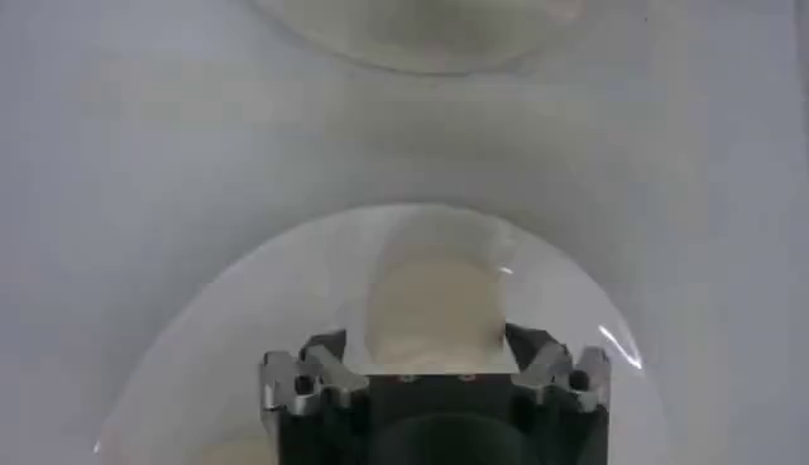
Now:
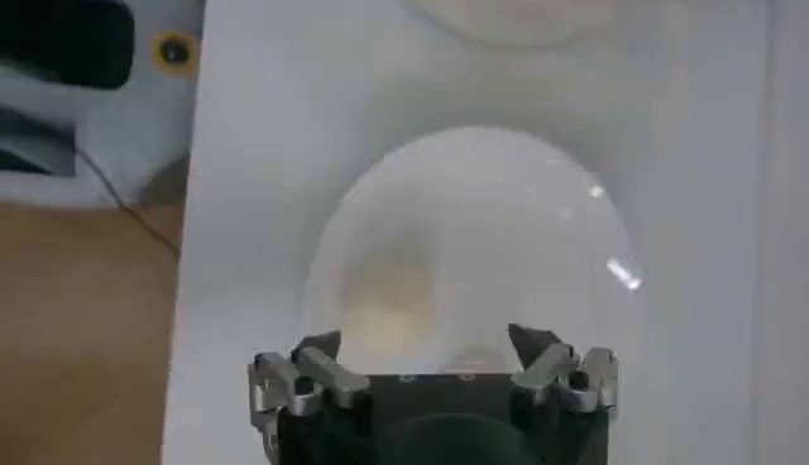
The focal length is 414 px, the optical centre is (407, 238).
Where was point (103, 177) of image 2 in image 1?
out of view
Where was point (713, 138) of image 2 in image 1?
[778, 153]
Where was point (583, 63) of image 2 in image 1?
[576, 58]
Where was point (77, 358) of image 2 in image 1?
out of view
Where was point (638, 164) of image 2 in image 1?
[674, 204]
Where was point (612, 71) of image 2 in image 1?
[621, 66]
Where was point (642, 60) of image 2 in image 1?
[663, 47]
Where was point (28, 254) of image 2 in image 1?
out of view
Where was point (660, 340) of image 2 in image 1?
out of view
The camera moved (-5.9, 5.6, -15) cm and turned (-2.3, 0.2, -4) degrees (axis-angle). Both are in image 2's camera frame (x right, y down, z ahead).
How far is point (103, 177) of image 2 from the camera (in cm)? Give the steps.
In image 1: out of view, so can't triangulate
Depth by eye ≈ 74.6 cm
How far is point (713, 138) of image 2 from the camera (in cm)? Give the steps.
In image 1: (778, 153)
Lens distortion: small
Without the rotation = (778, 153) rotated by (2.3, -0.2, 4) degrees = (784, 162)
Disparity in x = 784 - 713 = 71 px
Pixels from centre = 784 - 407 = 377 px
Depth = (focal length × move right - pixels from centre × move ahead) / disparity = (414 × (-5.9) - 377 × (-15)) / 71 = (-2442.6 - (-5655)) / 71 = 3212.4 / 71 = 45.2 cm
